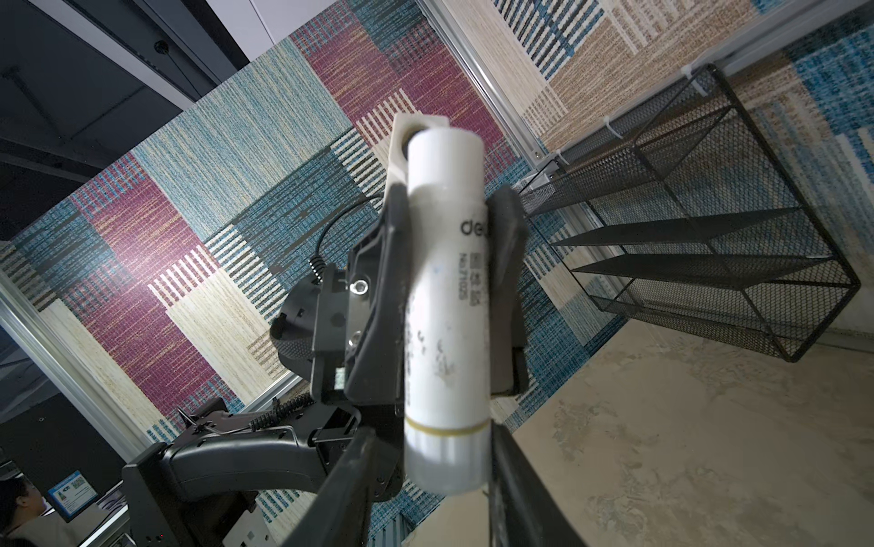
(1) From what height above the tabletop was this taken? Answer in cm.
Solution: 43 cm.
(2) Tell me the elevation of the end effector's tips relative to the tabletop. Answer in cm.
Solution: 38 cm.
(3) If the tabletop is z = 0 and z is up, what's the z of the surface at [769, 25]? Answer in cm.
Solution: 38 cm.
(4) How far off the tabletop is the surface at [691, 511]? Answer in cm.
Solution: 0 cm.
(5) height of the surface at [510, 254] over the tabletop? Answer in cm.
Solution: 41 cm.
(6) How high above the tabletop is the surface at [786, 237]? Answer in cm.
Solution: 15 cm.
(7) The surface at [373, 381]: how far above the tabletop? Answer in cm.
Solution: 40 cm.
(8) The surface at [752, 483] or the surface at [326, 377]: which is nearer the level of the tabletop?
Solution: The surface at [752, 483].
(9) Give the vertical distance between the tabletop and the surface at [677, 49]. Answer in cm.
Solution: 41 cm.
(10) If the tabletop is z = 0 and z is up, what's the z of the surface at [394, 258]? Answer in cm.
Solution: 43 cm.
